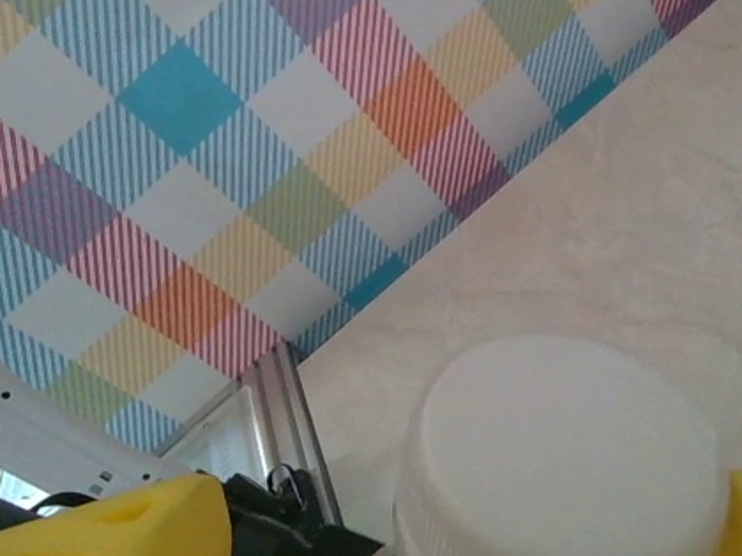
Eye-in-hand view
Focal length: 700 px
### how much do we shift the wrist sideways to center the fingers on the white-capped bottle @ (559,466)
Right by 1.1 centimetres.

